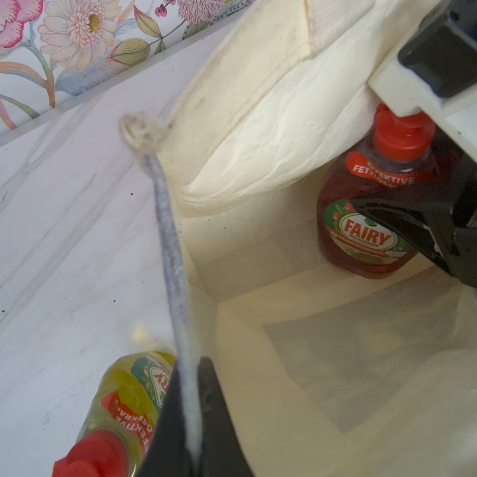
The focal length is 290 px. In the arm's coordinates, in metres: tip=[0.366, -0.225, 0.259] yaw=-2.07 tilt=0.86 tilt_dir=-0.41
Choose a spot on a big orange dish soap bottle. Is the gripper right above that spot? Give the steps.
Big orange dish soap bottle: at (388, 160)
Where the gripper would land: (219, 350)
Error right in the image ≈ 0.111 m
Error up in the image ≈ 0.104 m
Image right, in the arm's axes = (cos(yaw), sin(yaw)) = (cos(-2.07), sin(-2.07)) = (-0.479, -0.878)
Image up, in the arm's axes = (-sin(yaw), cos(yaw)) = (0.878, -0.479)
Move = error right × image right + error up × image up = 0.111 × (-0.479, -0.878) + 0.104 × (0.878, -0.479) = (0.038, -0.147) m
New position = tip + move = (0.366, -0.225) + (0.038, -0.147) = (0.404, -0.372) m
Length of the move = √(0.038² + (-0.147)²) = 0.152 m
Lined up (within 0.02 m)? 0.152 ≥ 0.02, so no
